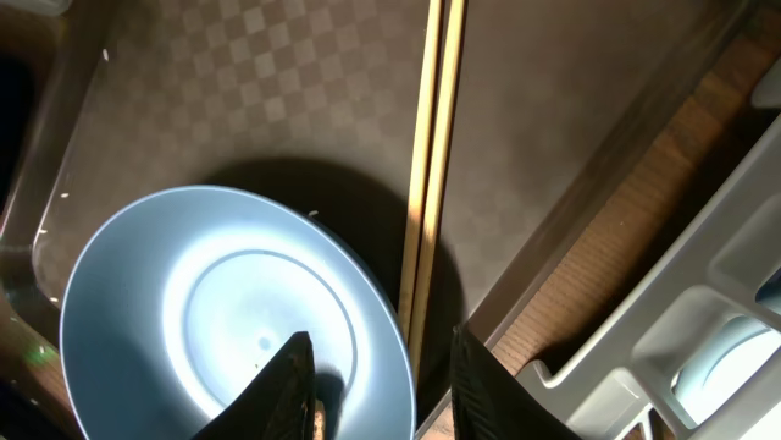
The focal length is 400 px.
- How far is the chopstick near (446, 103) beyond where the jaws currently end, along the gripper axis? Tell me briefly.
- I'd say 134 millimeters.
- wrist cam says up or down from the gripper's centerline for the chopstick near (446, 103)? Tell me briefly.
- Move the hand up.
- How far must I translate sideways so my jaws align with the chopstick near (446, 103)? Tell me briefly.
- Estimate: 29 millimeters right.
